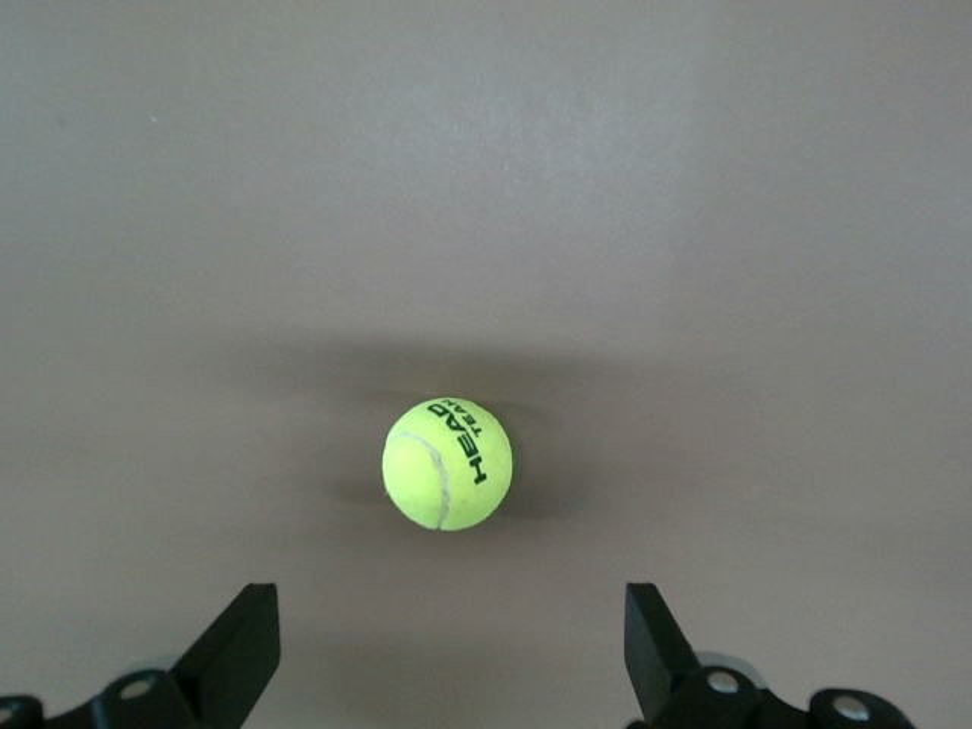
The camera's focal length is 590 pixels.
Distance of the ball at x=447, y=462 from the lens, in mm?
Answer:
278 mm.
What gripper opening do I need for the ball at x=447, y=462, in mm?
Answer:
65 mm.
